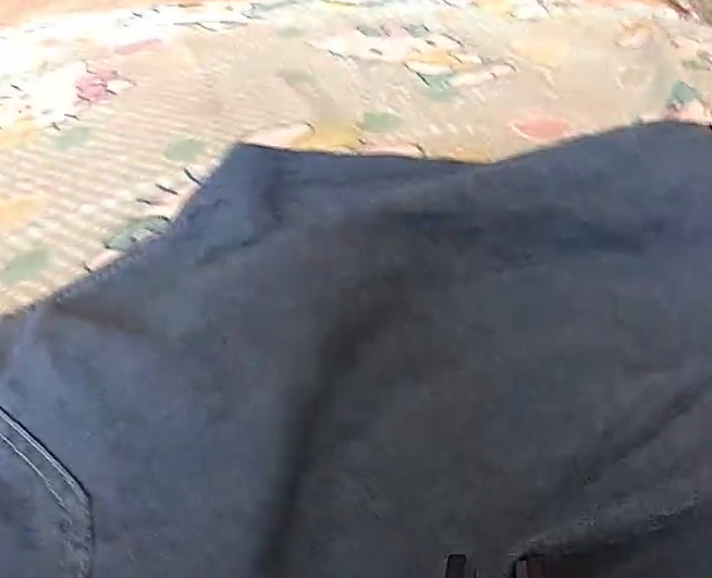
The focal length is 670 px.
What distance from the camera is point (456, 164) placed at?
25.0 cm

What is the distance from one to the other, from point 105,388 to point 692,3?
0.639 meters

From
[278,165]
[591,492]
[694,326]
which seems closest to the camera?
[591,492]

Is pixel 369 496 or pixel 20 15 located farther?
pixel 20 15

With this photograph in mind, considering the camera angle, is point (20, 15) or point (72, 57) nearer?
point (72, 57)

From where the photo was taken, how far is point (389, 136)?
0.312 m

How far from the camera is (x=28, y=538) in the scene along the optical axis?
5.41 inches

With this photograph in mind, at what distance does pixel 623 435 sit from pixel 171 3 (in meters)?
0.481

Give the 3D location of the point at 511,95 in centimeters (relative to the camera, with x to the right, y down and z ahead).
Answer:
(8.3, -11.3, 36.5)

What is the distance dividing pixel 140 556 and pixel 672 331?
6.27 inches

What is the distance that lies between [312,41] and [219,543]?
34.6 centimetres

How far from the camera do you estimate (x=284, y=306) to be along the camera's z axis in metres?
0.178

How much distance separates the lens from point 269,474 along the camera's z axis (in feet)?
0.484

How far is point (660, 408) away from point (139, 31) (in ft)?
1.355

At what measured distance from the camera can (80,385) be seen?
6.36 inches

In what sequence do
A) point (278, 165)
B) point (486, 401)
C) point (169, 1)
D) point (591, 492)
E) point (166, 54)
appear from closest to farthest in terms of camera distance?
point (591, 492) → point (486, 401) → point (278, 165) → point (166, 54) → point (169, 1)

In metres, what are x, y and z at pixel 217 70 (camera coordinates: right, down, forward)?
(-0.083, -0.128, 0.371)

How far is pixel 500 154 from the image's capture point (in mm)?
306

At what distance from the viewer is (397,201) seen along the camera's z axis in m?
0.219

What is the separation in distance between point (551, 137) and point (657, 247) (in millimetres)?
125

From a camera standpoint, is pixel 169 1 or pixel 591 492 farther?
pixel 169 1

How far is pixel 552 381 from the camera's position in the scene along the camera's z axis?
168 millimetres

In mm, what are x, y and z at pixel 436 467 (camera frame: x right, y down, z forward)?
(18, 41, 150)
